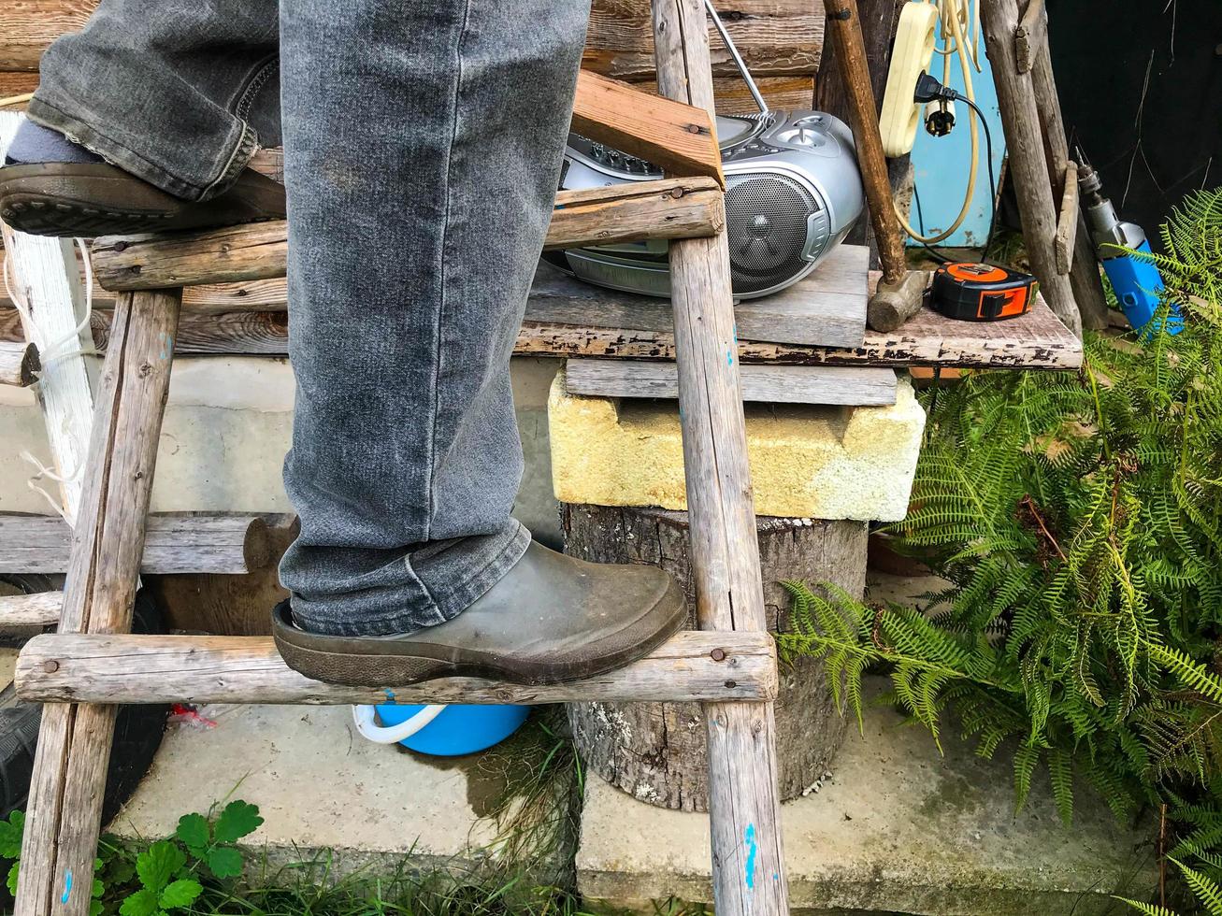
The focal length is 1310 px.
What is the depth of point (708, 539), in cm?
98.7
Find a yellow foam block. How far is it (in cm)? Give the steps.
Position in the image: (775, 446)
Edges: (552, 446), (914, 461)
Size in pixels = √((914 − 552)² + (461 − 446)²) = 362 px
Actual size ≈ 33.8 cm
Distance from the camera = focal length × actual size ÷ size in pixels = 1310 × 33.8 ÷ 362 = 122.3 cm
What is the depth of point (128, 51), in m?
0.921
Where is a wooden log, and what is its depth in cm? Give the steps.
Position in the image: (278, 680)
Edges: (21, 668), (772, 674)
Size in pixels = √((772 − 21)² + (674 − 668)²) = 751 px
Actual size ≈ 55.0 cm
Distance from the camera = focal length × actual size ÷ size in pixels = 1310 × 55.0 ÷ 751 = 95.9 cm
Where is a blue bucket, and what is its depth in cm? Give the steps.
Position in the image: (440, 725)
Edges: (357, 725), (521, 725)
Size in pixels = 521 − 357 = 164 px
Actual size ≈ 18.0 cm
Distance from the camera = focal length × actual size ÷ size in pixels = 1310 × 18.0 ÷ 164 = 143.8 cm
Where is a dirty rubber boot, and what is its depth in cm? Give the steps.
Position in the image: (510, 628)
Edges: (287, 661), (683, 602)
Size in pixels = √((683 − 287)² + (661 − 602)²) = 400 px
Actual size ≈ 27.8 cm
Distance from the camera = focal length × actual size ÷ size in pixels = 1310 × 27.8 ÷ 400 = 91.0 cm
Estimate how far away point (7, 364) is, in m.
1.293
